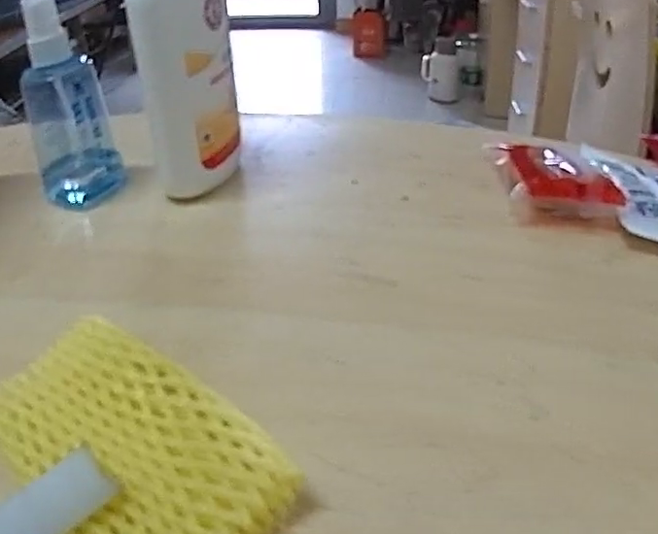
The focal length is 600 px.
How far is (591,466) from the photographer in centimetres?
18.8

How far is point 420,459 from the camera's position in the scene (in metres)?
0.19

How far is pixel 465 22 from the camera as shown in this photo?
103.65 inches

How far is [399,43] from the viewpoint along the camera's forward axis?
10.375 feet

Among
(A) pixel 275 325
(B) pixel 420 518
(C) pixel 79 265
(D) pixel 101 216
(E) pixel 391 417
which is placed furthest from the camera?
(D) pixel 101 216

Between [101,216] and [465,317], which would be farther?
[101,216]

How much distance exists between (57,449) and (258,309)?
4.09 inches

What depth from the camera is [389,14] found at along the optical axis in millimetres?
3055

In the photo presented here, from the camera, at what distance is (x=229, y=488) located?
159 mm

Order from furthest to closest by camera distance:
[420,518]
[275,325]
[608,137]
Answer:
[608,137] > [275,325] > [420,518]

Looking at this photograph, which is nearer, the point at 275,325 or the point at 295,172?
the point at 275,325

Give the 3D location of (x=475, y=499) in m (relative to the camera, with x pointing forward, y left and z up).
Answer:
(0.178, -0.049, -0.072)

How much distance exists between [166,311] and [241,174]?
12.5cm

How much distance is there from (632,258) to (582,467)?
0.15 m

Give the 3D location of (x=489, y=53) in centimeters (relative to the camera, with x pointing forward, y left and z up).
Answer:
(224.0, -65.8, 87.4)

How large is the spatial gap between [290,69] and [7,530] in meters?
2.87

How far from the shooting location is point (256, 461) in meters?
0.17

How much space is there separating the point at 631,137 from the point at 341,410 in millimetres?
669

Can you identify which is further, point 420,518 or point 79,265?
point 79,265

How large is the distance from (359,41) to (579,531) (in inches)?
121.34

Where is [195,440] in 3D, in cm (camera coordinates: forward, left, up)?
(17.3, 4.0, -5.3)

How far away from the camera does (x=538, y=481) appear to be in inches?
7.22

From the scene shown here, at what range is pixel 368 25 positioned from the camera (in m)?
2.93
